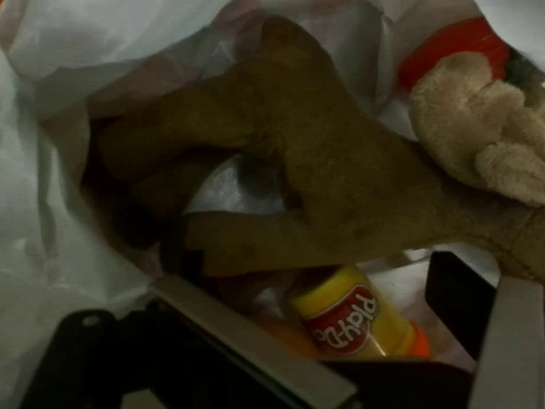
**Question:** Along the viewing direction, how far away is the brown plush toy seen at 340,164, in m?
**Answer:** 0.163 m

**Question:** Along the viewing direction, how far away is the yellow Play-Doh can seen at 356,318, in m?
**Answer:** 0.196 m

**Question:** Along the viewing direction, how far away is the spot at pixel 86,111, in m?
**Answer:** 0.163 m

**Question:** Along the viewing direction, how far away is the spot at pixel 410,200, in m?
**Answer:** 0.164 m

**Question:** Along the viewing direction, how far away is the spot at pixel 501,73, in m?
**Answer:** 0.180 m

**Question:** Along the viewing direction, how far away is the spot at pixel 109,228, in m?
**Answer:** 0.191 m

